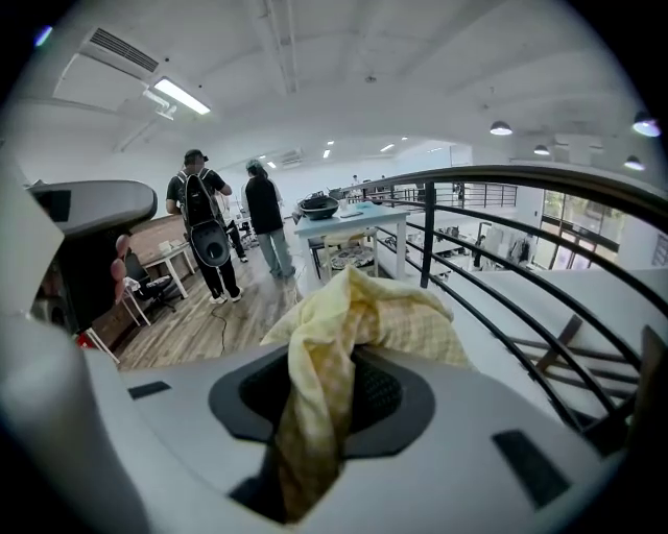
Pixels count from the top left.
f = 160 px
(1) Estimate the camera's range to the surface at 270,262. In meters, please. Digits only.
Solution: 2.057
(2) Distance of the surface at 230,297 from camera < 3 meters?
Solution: yes
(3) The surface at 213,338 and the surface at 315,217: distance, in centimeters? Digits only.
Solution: 141.6
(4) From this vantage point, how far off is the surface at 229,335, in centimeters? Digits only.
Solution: 123.5
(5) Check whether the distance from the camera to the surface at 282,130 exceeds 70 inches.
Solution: yes
